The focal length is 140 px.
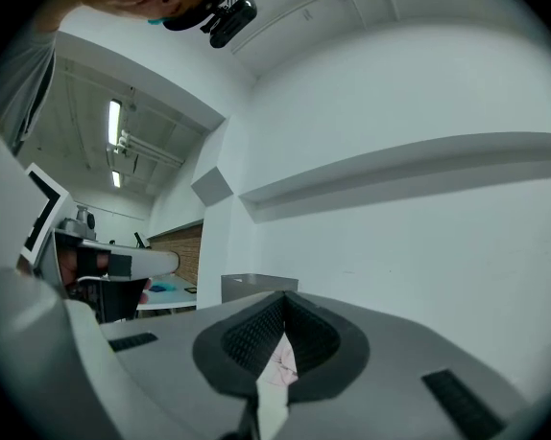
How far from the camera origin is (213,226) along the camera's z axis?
0.953m

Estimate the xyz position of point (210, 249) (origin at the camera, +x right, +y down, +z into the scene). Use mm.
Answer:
(-430, 196, 909)

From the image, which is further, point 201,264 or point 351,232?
point 201,264

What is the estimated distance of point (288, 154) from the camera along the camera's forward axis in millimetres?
696

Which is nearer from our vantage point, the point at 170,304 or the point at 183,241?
the point at 170,304

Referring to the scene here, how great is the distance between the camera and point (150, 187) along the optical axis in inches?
150.05

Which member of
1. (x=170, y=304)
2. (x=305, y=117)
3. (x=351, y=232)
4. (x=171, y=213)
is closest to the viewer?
(x=351, y=232)

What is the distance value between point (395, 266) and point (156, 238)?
15.218ft

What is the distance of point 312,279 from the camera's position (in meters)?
0.636

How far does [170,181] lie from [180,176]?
1.036 metres

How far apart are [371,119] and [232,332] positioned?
0.736 metres

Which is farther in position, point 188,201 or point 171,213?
point 171,213

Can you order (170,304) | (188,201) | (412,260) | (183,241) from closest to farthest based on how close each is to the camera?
1. (412,260)
2. (170,304)
3. (188,201)
4. (183,241)

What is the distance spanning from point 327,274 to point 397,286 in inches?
11.53

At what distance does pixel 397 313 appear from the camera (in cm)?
37.9

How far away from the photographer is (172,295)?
36.78 inches

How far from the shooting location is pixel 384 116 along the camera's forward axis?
41.7 centimetres

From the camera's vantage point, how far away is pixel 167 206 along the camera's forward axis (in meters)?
2.476

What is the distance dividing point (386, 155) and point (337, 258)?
0.471 m

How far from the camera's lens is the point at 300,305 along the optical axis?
0.269 feet

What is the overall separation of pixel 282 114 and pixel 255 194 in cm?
55.7

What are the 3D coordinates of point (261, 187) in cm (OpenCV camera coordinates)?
(-7.6, -17.8, 77.5)

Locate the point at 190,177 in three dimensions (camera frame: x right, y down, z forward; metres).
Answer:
(-1.192, -0.591, 1.844)
